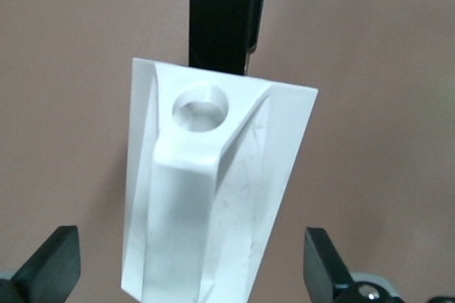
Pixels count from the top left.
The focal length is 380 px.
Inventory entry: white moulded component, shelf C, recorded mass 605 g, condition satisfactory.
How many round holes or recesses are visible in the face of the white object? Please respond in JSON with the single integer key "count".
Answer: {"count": 1}
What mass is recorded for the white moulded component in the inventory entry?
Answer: The recorded mass of the white moulded component is 605 g.
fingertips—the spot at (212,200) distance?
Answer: 2.3 cm
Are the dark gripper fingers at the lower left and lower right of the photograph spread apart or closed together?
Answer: The gripper fingers are spread apart.
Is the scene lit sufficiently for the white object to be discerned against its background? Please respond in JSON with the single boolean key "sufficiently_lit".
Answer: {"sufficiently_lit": true}
